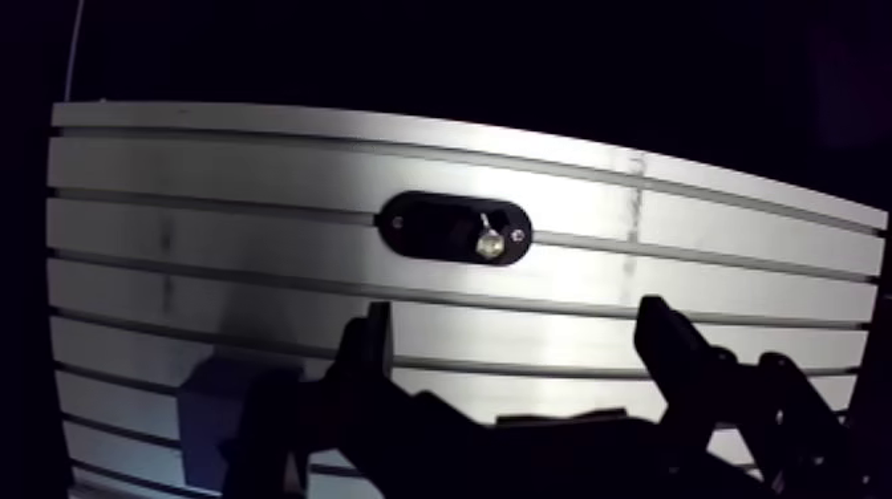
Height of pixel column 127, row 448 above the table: 0.0 in
